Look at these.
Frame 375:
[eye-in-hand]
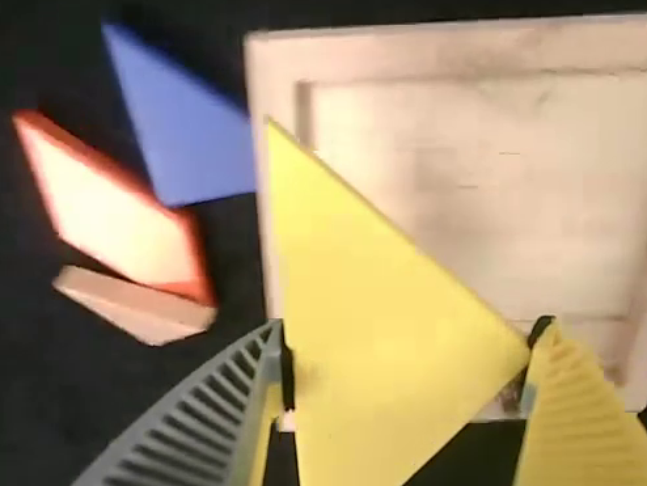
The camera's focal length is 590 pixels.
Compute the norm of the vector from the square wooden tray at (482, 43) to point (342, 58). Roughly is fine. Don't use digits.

three centimetres

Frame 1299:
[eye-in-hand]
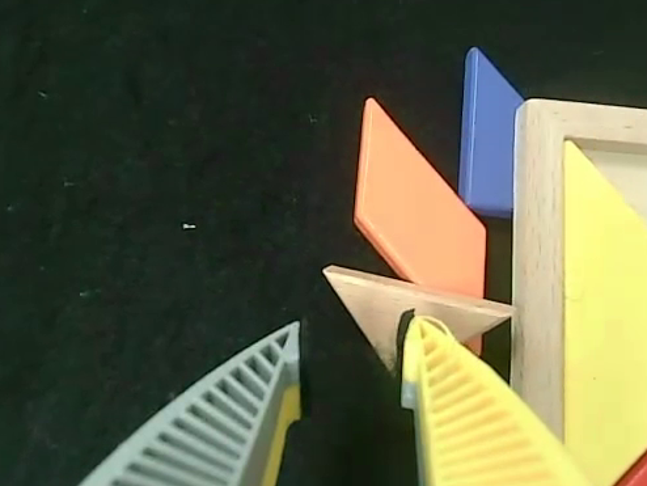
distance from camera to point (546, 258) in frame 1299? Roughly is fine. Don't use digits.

fifteen centimetres

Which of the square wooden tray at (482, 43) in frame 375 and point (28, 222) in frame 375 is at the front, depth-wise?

the square wooden tray at (482, 43) in frame 375

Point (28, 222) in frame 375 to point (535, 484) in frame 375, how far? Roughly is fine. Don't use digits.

fifteen centimetres

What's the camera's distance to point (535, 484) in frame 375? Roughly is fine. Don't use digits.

eight centimetres

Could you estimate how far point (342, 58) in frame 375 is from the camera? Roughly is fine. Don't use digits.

fourteen centimetres

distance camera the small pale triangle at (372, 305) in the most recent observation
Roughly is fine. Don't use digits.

fifteen centimetres

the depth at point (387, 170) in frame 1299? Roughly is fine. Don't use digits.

sixteen centimetres

